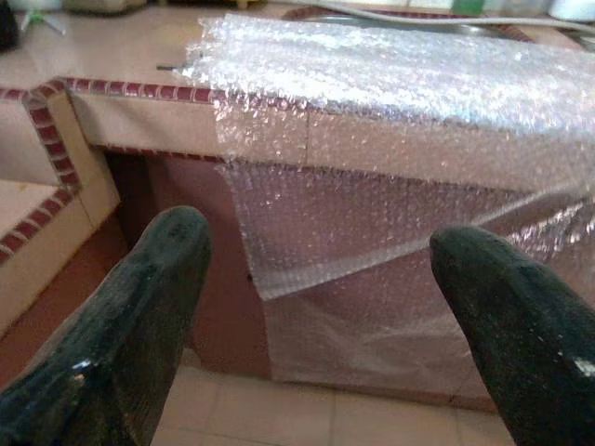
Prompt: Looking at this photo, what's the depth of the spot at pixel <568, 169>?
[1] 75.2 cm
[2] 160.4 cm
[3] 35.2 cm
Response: 3

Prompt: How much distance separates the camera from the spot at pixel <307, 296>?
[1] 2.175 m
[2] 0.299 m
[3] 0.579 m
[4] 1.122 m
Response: 3

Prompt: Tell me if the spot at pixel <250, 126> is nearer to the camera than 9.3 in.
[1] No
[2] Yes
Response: 1

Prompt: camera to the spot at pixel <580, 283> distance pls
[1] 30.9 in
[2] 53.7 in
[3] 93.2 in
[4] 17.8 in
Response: 4

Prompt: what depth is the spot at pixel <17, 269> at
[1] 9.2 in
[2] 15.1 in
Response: 2

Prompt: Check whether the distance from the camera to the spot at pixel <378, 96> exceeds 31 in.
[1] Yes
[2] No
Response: 2

